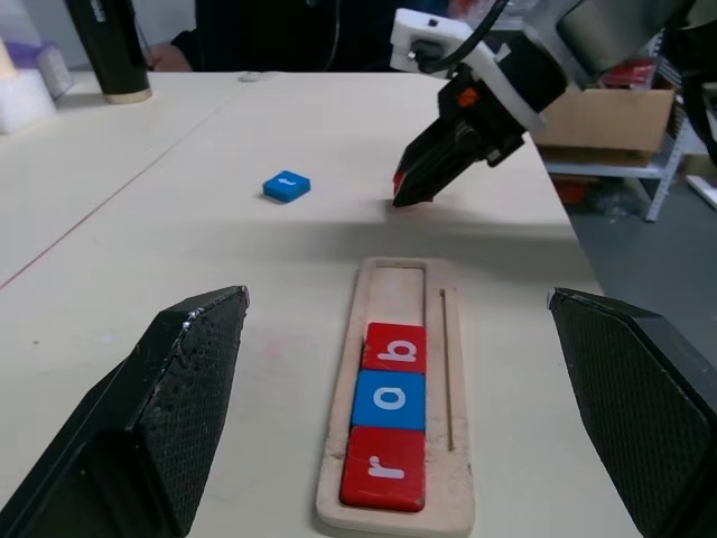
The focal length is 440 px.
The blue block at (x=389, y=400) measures 0.03 meters across.
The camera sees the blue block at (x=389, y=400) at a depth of 0.19 meters.
